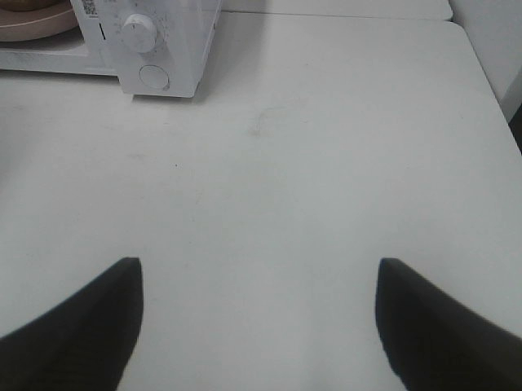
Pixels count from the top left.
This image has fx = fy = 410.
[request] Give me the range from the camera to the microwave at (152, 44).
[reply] 17.4 inches.
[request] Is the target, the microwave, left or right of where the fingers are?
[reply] Left.
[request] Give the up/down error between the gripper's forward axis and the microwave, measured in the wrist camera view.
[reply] Up 2.0 inches.
